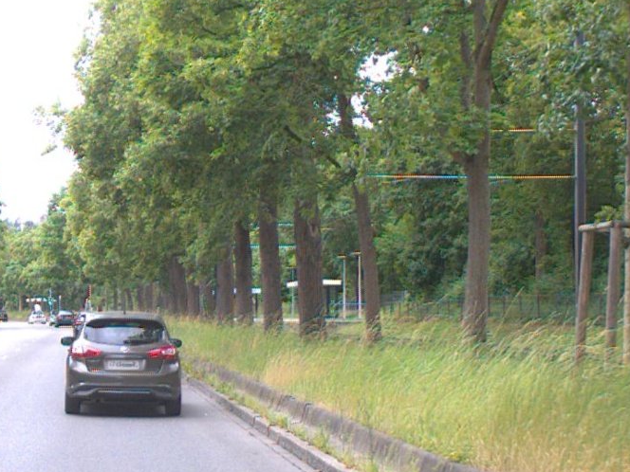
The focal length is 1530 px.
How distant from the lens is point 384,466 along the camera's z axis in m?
13.4

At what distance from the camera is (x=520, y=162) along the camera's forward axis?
60527mm

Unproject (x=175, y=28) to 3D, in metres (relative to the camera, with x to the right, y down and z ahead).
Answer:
(-2.55, -3.61, 28.03)

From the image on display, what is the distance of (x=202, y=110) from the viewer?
2788 centimetres

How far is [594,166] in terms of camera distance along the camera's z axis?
59.0 meters

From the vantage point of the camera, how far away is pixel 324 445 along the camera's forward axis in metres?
16.3

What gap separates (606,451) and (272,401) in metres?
14.0

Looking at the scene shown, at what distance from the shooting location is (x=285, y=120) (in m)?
27.8

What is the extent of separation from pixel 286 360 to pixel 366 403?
10.2 m

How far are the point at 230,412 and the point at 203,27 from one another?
24.4 ft

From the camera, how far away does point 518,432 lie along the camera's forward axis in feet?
36.1

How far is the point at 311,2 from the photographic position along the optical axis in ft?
81.4

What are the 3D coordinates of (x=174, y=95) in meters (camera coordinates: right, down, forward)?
(-2.68, -2.54, 29.11)

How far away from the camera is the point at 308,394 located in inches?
829

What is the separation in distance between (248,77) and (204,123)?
5509 mm

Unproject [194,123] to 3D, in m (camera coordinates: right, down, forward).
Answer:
(-2.44, -2.18, 31.08)
